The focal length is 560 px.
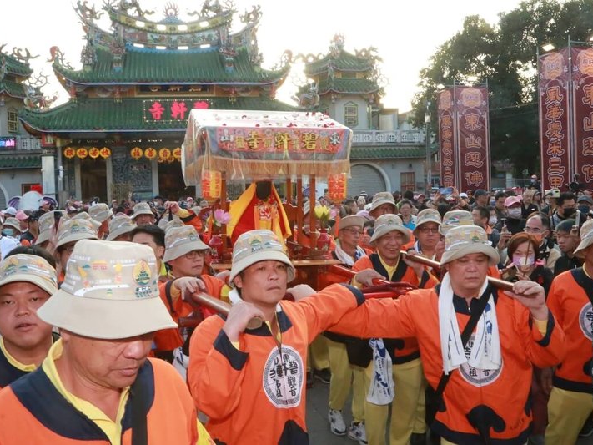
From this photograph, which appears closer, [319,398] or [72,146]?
[319,398]

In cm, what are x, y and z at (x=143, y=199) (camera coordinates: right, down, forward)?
(-701, -103, 2525)

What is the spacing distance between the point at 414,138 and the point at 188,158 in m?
24.9

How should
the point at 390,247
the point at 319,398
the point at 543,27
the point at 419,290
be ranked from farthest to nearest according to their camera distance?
the point at 543,27
the point at 319,398
the point at 390,247
the point at 419,290

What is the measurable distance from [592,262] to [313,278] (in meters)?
3.25

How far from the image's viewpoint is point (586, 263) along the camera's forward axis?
4.04 metres

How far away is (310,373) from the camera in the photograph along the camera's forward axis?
6540mm

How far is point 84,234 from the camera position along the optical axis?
466 cm

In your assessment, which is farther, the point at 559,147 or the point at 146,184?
the point at 146,184

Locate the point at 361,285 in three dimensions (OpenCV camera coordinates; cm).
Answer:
(48, 47, 413)

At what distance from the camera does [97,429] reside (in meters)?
1.68

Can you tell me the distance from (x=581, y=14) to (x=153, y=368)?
3568 cm

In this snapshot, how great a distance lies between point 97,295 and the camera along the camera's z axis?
5.51 ft

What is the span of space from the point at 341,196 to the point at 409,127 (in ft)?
134

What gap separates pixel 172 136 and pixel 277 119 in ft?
63.8

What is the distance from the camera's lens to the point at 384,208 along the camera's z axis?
24.7ft

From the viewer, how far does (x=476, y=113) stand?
790 inches

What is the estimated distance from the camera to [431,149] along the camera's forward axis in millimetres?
30217

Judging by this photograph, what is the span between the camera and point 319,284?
6.53 metres

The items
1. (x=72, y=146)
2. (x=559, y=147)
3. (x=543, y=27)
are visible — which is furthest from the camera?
(x=543, y=27)

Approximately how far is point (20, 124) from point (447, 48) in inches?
1029

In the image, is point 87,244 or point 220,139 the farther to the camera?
point 220,139

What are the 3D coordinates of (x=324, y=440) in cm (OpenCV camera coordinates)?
(25, 195, 499)
